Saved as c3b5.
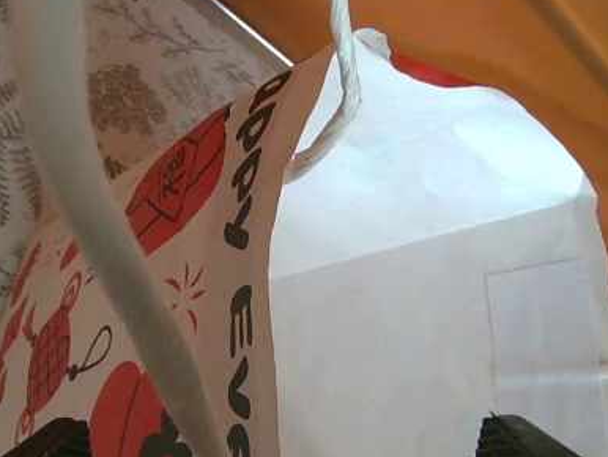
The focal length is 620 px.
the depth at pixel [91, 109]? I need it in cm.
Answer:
39.2
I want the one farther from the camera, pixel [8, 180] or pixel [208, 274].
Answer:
pixel [8, 180]
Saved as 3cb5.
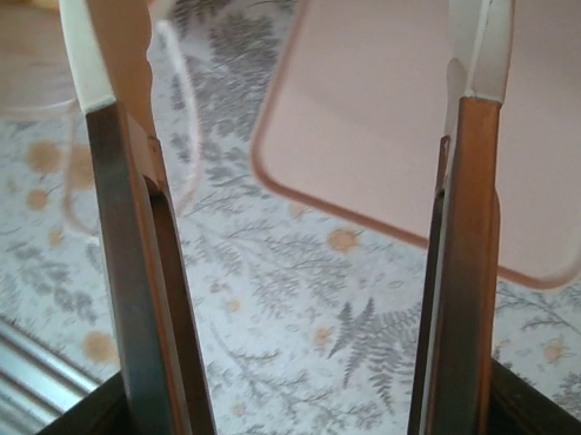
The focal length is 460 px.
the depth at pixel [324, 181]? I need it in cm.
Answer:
36.5
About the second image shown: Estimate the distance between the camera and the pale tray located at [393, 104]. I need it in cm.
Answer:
35.3
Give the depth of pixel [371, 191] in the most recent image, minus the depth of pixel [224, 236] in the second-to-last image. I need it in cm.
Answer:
21.3
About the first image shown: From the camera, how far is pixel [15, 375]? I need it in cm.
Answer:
24.1
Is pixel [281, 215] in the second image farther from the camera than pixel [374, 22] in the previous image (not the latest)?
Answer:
nope
